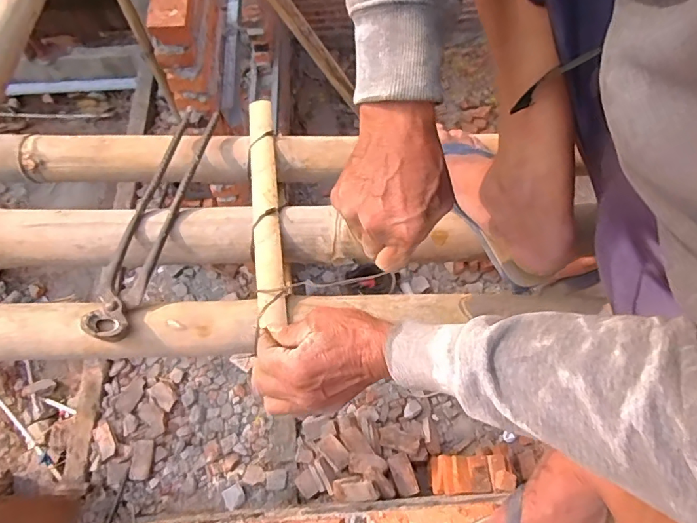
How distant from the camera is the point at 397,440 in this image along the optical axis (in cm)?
273.9

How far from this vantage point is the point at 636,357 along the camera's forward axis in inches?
11.65

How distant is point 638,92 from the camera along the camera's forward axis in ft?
0.883

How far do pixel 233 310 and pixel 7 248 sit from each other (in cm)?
27.7

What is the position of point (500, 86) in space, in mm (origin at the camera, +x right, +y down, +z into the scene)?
(142, -163, 438)

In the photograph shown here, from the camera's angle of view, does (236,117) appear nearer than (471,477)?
Yes

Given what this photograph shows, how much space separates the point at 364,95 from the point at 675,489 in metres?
0.328

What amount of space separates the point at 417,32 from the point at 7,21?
2.887 feet

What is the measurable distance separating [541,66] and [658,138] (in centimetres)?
19.8

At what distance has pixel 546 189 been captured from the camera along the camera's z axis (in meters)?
0.461

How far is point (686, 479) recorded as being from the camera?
0.855 feet

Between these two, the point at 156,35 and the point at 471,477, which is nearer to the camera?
the point at 156,35

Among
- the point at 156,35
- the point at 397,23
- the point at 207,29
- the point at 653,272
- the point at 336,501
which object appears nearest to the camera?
the point at 397,23

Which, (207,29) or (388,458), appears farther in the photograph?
(388,458)

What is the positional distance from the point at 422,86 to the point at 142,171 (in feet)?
1.451

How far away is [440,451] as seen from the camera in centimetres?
262.6

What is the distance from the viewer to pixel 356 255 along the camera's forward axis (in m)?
0.575

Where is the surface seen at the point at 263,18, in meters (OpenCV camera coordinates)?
(-0.448, -1.277, 2.462)

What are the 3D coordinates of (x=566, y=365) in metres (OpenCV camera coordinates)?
(0.144, 0.069, 0.312)

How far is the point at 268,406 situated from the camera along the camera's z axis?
436mm

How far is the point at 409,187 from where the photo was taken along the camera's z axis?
1.200 ft

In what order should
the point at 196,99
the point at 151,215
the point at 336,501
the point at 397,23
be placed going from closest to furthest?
the point at 397,23
the point at 151,215
the point at 196,99
the point at 336,501

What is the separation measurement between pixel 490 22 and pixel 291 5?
1683 mm
